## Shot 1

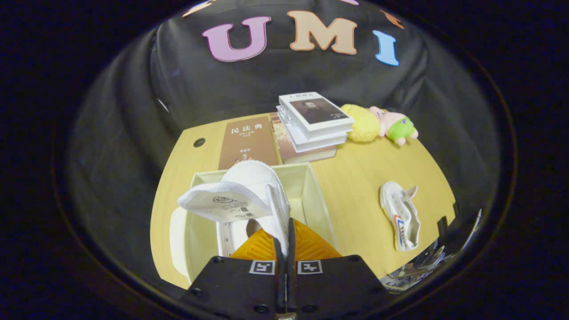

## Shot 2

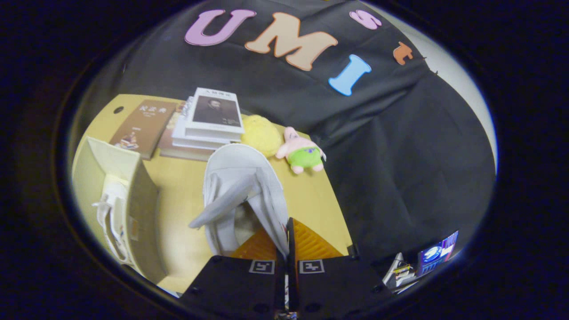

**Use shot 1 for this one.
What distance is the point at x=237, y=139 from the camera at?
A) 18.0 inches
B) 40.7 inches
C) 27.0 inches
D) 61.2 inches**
A

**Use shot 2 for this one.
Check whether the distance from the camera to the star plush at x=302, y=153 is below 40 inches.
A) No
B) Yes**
B

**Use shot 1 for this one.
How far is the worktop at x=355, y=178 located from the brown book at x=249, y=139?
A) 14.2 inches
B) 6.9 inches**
A

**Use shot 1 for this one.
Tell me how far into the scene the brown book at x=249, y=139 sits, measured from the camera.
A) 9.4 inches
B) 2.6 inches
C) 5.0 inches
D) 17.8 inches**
D

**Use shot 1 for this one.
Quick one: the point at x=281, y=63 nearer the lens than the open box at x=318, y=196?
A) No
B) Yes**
A

